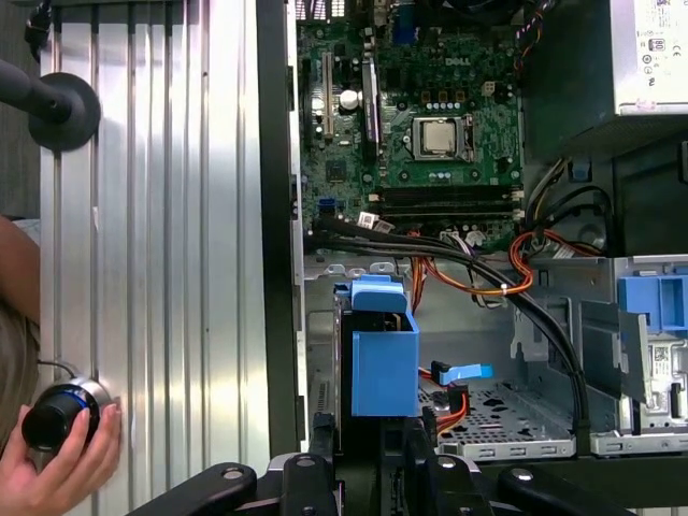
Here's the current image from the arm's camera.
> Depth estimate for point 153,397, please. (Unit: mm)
456 mm
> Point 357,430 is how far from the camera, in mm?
133 mm
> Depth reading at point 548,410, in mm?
387 mm
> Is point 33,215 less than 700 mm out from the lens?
no
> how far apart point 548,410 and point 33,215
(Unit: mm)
1472 mm
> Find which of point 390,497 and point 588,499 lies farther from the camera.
point 390,497
